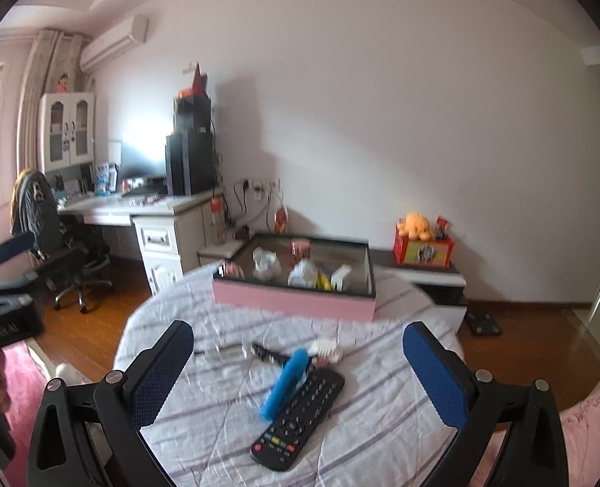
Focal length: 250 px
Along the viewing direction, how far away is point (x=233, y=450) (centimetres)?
17.9 centimetres.
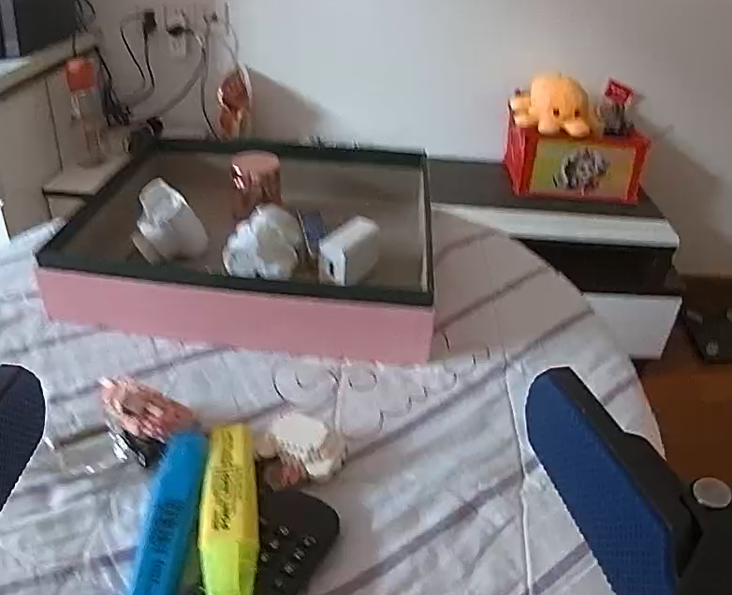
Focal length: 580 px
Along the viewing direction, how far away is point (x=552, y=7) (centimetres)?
123.7 centimetres.
